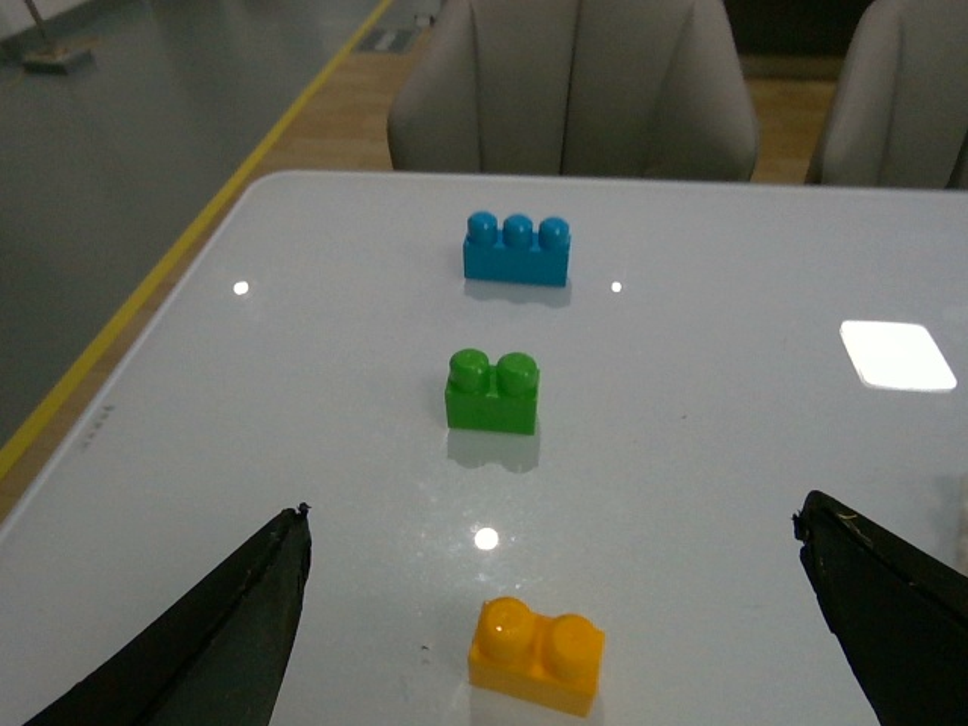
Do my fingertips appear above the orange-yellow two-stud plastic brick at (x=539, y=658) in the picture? Yes.
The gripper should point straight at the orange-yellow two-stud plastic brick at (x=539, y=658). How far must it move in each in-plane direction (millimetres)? Right by 18 millimeters / down by 196 millimeters.
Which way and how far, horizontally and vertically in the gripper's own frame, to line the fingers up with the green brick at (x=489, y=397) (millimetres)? Left by 5 millimeters / down by 157 millimeters.
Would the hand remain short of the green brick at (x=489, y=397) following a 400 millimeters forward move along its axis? No.
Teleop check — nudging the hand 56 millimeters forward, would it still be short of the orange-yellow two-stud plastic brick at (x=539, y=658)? Yes.
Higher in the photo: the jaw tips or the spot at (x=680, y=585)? The jaw tips.
